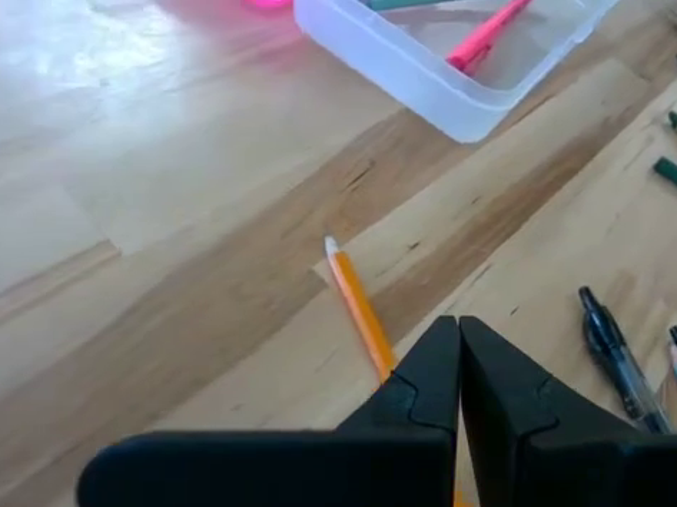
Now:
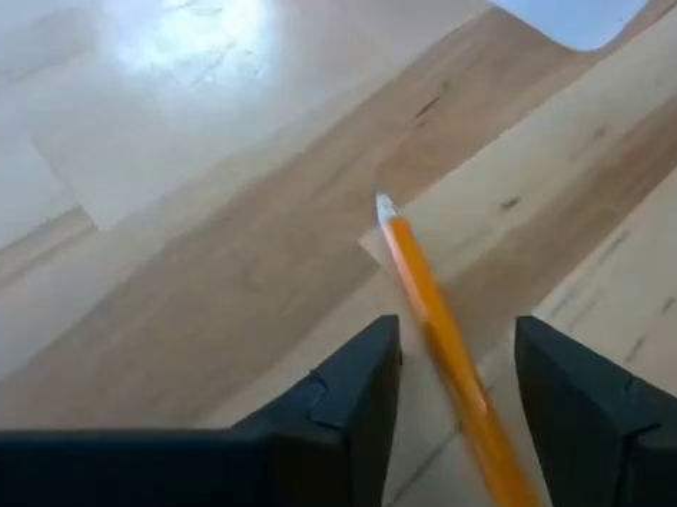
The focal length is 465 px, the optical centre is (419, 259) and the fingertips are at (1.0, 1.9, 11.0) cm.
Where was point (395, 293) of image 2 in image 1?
[338, 302]
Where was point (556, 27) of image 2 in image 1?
[448, 126]
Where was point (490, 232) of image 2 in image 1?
[401, 264]
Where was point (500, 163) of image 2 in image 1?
[408, 218]
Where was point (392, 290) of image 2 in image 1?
[336, 300]
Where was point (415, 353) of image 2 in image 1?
[351, 342]
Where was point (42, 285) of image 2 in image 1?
[82, 295]
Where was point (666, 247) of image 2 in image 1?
[514, 274]
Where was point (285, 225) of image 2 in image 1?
[261, 255]
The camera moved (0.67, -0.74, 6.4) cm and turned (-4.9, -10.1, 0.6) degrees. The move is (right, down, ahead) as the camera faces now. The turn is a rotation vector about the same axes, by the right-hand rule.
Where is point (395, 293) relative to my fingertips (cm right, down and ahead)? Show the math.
In image 1: (338, 302)
Lens distortion: small
With the camera's turn undone = (338, 302) rotated by (4.9, 10.1, -0.6) degrees = (421, 262)
Disparity in y = 262 − 293 = -31 px
Pixels from centre = 262 − 259 = 3 px
Depth = (focal length × move down − pixels from centre × move ahead) / disparity = (465 × (-0.74) − 3 × 6.4) / (-31) = (-344.1 − 19.2) / (-31) = -363.3 / (-31) = 11.7 cm
Right of the camera = (x − centre x) × depth / focal length = (395 − 419) × 11.7 / 465 = -0.6 cm
Down from the camera = (y − centre y) × depth / focal length = (293 − 259) × 11.7 / 465 = 0.9 cm
Offset = (right, down, depth) − fingertips = (-0.6, 0.9, 11.7) − (1.0, 1.9, 11.0) = (-1.6, -1.0, 0.7) cm
Would the fingertips close on that exact spot? maybe
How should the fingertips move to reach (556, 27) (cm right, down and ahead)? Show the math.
In image 1: (448, 126)
Lens distortion: small
With the camera's turn undone = (448, 126) rotated by (4.9, 10.1, -0.6) degrees = (533, 77)
Disparity in y = 77 − 27 = 50 px
Pixels from centre = 77 − 259 = -182 px
Depth = (focal length × move down − pixels from centre × move ahead) / disparity = (465 × (-0.74) − (-182) × 6.4) / 50 = (-344.1 − (-1164.8)) / 50 = 820.7 / 50 = 16.4 cm
Right of the camera = (x − centre x) × depth / focal length = (556 − 419) × 16.4 / 465 = 4.8 cm
Down from the camera = (y − centre y) × depth / focal length = (27 − 259) × 16.4 / 465 = -8.2 cm
Offset = (right, down, depth) − fingertips = (4.8, -8.2, 16.4) − (1.0, 1.9, 11.0) = (3.8, -10.1, 5.4) cm
Would the fingertips close on that exact spot? no
